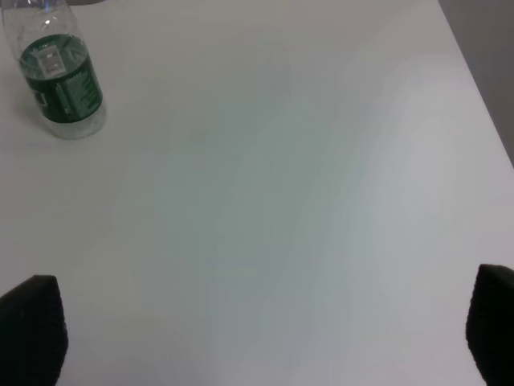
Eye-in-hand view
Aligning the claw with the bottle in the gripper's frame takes 14.7cm to the left and 0.7cm up.
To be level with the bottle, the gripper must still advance 29.2cm.
